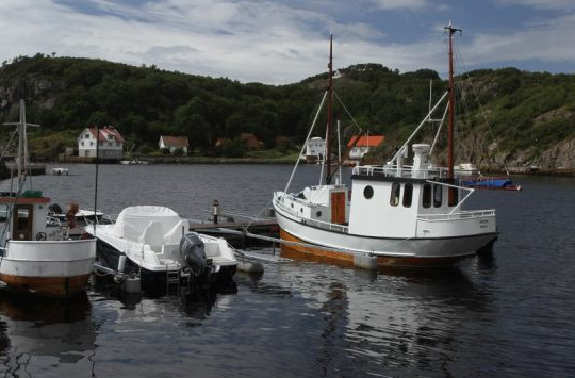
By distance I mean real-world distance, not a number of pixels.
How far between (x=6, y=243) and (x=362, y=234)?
1521 cm

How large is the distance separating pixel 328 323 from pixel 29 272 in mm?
9777

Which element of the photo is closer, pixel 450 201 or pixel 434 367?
pixel 434 367

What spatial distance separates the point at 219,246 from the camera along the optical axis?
25485 millimetres

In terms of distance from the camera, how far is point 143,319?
19.7 meters

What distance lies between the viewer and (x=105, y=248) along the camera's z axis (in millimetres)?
26935

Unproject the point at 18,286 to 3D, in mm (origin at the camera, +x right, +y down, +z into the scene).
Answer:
(-8838, 3220, 20932)

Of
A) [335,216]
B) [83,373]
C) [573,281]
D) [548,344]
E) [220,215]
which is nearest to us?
[83,373]

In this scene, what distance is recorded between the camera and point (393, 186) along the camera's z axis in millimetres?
28557

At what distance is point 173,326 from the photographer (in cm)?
1905

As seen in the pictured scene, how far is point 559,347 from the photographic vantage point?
17249 mm

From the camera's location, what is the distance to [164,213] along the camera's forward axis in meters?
27.4

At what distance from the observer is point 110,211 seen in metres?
52.2

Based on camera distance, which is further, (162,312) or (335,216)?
(335,216)

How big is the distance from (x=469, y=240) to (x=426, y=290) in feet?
13.4

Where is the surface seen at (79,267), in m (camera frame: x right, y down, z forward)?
(-6.83, 2.58, 20.87)

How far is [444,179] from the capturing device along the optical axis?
28672mm

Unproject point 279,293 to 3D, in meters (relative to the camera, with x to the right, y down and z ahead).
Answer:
(-0.29, 3.88, 23.65)

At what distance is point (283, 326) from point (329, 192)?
1446cm

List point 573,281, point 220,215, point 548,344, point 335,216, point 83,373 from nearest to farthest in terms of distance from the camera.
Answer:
point 83,373 < point 548,344 < point 573,281 < point 335,216 < point 220,215

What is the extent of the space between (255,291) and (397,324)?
6.37 m

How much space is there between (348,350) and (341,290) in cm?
752

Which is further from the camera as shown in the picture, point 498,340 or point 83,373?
point 498,340
